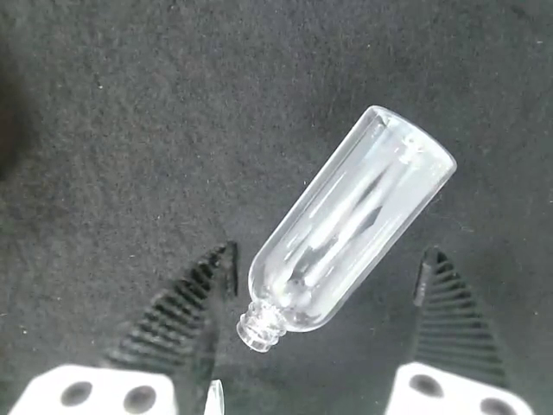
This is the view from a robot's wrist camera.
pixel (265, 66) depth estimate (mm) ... 168
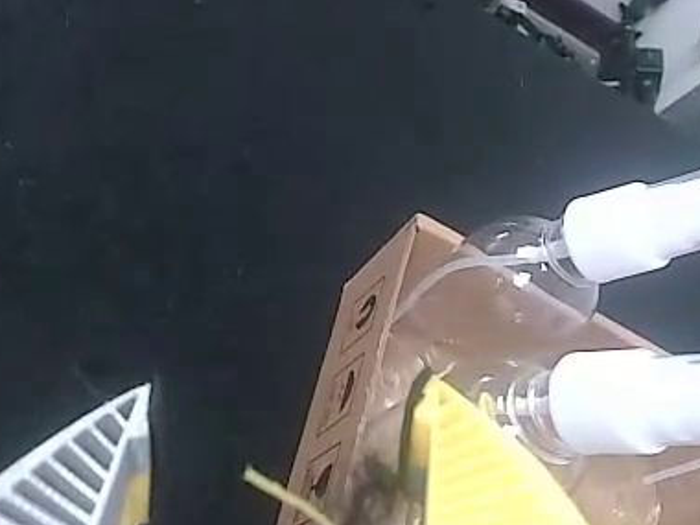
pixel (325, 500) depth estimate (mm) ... 217
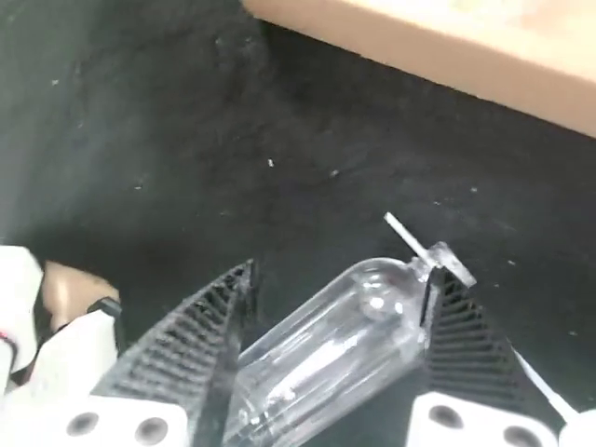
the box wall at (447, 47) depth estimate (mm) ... 123
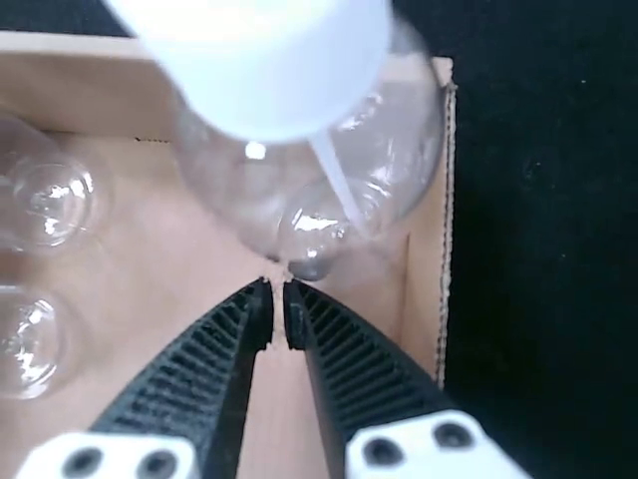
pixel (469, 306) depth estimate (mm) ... 141
